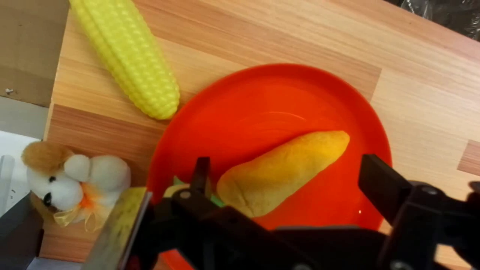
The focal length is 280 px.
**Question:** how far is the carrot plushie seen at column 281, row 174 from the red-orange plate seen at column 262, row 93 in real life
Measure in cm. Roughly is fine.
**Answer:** I get 6cm.

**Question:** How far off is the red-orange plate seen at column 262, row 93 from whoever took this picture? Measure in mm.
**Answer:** Somewhere near 203mm.

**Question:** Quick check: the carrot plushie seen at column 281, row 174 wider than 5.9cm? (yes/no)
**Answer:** No

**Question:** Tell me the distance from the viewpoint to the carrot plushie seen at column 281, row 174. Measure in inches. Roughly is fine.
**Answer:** Somewhere near 8in.

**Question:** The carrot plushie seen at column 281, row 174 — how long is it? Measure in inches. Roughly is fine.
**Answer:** Somewhere around 4in.

